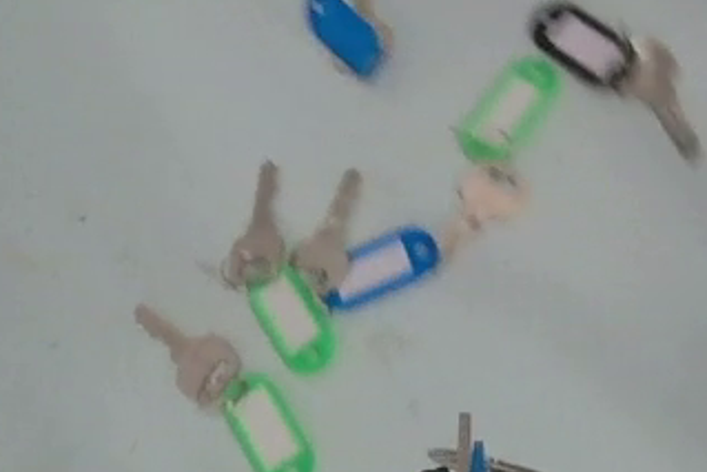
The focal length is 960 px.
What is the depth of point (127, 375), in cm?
37.4
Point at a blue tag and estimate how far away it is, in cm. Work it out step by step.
Position in the image: (393, 260)
Edges: (339, 283), (435, 243)
Size in the image = √((435 − 339)² + (283 − 243)²) = 104 px
True size ≈ 4.0 cm
Depth = focal length × true size ÷ size in the image = 960 × 4.0 ÷ 104 = 36.9 cm
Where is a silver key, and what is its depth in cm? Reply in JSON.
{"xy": [202, 355], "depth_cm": 36.8}
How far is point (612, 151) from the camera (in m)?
0.362
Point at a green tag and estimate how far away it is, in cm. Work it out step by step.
Position in the image: (504, 120)
Edges: (470, 158), (550, 63)
Size in the image = √((550 − 470)² + (158 − 63)²) = 124 px
True size ≈ 5.0 cm
Depth = focal length × true size ÷ size in the image = 960 × 5.0 ÷ 124 = 38.7 cm
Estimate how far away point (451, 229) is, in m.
0.366
